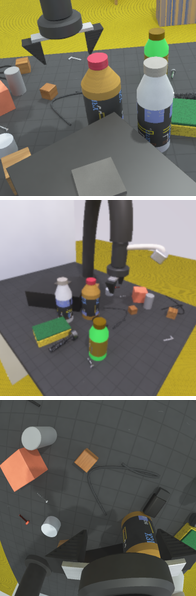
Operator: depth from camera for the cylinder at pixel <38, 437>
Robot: 15.2 cm
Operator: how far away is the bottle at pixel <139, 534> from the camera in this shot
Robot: 19.8 cm
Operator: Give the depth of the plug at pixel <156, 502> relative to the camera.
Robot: 22.3 cm
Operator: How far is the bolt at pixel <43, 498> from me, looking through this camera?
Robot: 25.5 cm
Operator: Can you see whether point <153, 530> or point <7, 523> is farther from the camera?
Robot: point <7, 523>
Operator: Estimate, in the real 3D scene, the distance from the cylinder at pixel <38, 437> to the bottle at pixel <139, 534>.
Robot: 19.5 cm
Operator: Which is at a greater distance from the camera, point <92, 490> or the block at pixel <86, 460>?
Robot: point <92, 490>
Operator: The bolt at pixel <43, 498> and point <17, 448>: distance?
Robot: 10.8 cm
